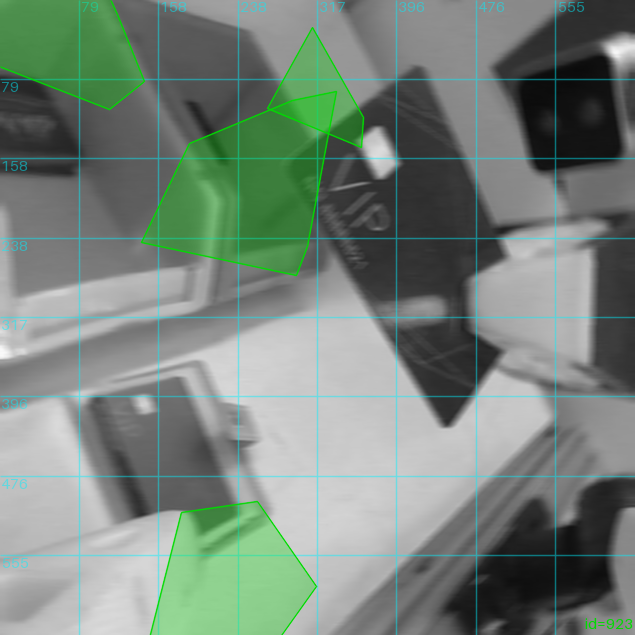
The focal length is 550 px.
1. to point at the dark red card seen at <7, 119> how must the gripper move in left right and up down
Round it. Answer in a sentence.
Correction is 22 cm to the left and 5 cm up.
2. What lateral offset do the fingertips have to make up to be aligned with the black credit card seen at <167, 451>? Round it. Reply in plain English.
Roughly 12 cm to the left for the black credit card seen at <167, 451>.
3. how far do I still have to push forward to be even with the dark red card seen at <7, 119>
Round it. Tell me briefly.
Around 25 cm to go.
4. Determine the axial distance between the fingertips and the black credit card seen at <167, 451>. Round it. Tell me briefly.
16 cm forward.
